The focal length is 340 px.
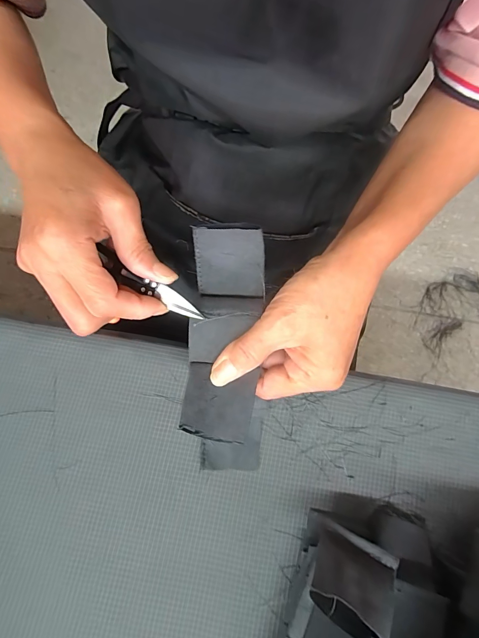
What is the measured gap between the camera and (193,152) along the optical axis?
27.0 cm

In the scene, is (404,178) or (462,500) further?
(462,500)

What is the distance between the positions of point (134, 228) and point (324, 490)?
224 mm

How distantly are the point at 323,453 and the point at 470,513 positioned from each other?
11.9 cm

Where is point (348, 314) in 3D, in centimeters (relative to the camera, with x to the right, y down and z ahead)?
(5.9, -0.3, 18.1)

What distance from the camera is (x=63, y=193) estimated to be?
0.170 meters

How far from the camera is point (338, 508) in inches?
9.75

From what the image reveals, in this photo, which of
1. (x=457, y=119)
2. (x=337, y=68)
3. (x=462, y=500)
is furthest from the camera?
(x=462, y=500)

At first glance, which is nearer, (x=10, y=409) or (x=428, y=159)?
(x=428, y=159)

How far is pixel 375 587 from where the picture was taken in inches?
7.47

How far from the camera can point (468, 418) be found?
26.8 centimetres

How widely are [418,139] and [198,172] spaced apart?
0.541 ft

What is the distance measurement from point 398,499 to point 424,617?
65 millimetres

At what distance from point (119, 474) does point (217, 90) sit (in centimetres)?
28.0

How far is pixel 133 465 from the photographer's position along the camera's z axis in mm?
260

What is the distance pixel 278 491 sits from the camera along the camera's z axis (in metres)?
0.252

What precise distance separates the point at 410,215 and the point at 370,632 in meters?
0.221

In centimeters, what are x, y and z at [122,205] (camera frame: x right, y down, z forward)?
(-6.4, -6.3, 18.3)

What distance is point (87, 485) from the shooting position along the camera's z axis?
253mm

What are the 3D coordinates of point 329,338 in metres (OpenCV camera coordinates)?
(0.048, 0.010, 0.181)

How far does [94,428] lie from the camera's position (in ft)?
0.856

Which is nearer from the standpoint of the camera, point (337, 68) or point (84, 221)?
point (84, 221)

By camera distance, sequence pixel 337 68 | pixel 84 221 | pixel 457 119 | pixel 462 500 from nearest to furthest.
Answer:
pixel 84 221
pixel 337 68
pixel 457 119
pixel 462 500
